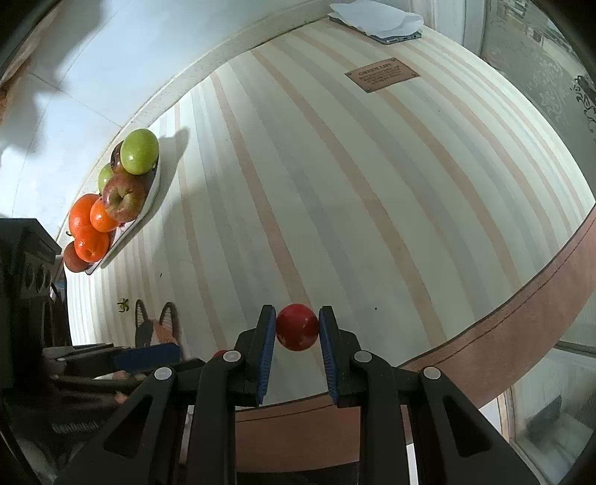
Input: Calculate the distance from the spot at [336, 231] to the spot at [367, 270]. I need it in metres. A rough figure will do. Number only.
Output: 0.04
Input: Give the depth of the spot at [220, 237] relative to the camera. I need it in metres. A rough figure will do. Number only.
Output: 0.21
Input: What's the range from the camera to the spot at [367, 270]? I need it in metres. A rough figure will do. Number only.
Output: 0.16
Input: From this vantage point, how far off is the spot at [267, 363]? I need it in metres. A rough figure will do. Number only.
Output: 0.08
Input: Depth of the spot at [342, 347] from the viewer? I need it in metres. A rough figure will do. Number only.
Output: 0.08
